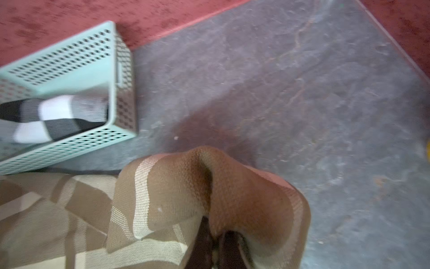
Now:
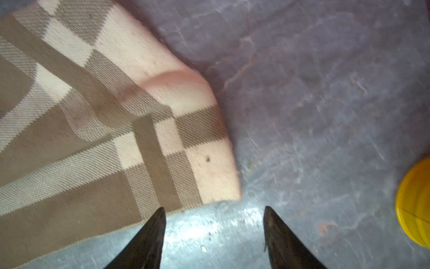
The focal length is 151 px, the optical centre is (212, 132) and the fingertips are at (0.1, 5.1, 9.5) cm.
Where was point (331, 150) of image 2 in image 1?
[367, 129]
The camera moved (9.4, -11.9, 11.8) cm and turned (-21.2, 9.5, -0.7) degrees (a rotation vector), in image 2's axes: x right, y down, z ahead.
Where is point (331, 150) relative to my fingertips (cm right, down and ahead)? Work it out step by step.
Same point in image 1: (367, 129)
Lens distortion: small
With the camera's turn undone = (367, 129) rotated by (21.2, -9.5, 0.7) degrees = (331, 76)
Parallax in y = 76 - 150 = -74 px
Pixels from centre = 76 - 132 = -56 px
Depth = (focal length * move down - pixels from centre * move ahead) / parallax = (151 * (-11.9) - (-56) * 11.8) / (-74) = (-1796.9 - (-660.8)) / (-74) = -1136.1 / (-74) = 15.4 cm
Right of the camera = (x - centre x) * depth / focal length = (331 - 212) * 15.4 / 151 = 12.1 cm
Down from the camera = (y - centre y) * depth / focal length = (150 - 132) * 15.4 / 151 = 1.8 cm
Offset = (right, down, depth) - fingertips = (12.1, 1.8, 15.4) - (0.1, 5.1, 9.5) = (12.0, -3.3, 5.9) cm
Between the fingers? no
